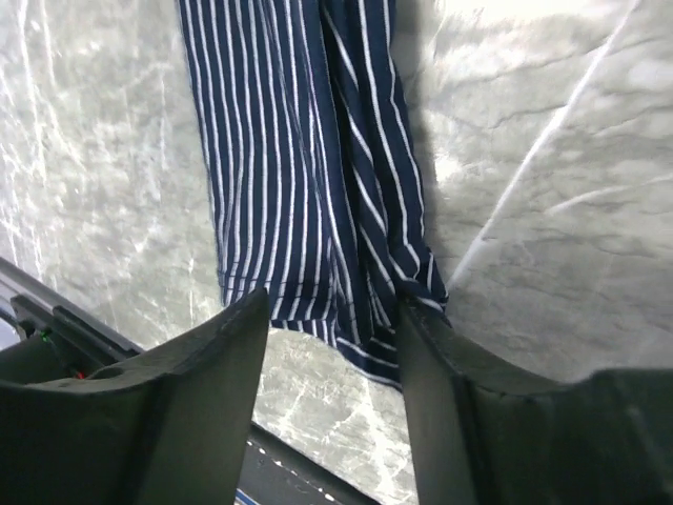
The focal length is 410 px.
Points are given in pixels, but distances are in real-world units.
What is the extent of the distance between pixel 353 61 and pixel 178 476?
11.0cm

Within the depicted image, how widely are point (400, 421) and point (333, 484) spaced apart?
0.262 ft

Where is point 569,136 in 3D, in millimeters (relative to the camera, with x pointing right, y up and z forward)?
(58, 30, 106)

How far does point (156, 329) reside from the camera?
28.7 cm

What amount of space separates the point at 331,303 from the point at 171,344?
0.241 feet

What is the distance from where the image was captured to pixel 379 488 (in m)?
0.207

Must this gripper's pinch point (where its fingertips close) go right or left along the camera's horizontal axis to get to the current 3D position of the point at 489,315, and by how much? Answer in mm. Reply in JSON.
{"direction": "right", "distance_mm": 54}

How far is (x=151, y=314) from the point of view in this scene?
0.924 ft

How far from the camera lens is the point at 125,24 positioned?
0.189 m

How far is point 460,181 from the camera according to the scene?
127 millimetres

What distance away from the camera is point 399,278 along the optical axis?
135 millimetres

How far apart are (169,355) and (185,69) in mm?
138

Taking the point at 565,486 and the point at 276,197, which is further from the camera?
the point at 276,197

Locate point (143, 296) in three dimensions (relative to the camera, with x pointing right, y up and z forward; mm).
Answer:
(-136, -31, 279)

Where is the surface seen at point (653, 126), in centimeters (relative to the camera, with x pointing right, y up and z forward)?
(7.3, 2.9, 9.6)

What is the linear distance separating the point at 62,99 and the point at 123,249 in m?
0.097

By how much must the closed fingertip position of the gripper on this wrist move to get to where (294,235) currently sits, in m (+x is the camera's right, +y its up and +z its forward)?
(-0.014, 0.024, 0.013)

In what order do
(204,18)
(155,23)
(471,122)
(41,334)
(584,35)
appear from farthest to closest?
(41,334), (155,23), (204,18), (471,122), (584,35)

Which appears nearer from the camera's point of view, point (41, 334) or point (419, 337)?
point (419, 337)

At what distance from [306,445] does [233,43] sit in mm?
202

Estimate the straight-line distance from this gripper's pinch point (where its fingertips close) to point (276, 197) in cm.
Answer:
4.6

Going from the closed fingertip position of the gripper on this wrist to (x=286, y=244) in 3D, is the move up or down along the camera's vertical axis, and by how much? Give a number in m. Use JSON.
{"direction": "up", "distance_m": 0.021}

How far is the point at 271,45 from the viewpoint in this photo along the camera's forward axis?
13.9cm

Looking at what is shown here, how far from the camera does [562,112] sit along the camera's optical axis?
10.5 cm

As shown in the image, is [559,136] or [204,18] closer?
[559,136]

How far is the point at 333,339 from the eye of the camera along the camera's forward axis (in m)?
0.167

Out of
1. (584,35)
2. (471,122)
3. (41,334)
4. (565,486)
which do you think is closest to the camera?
(565,486)
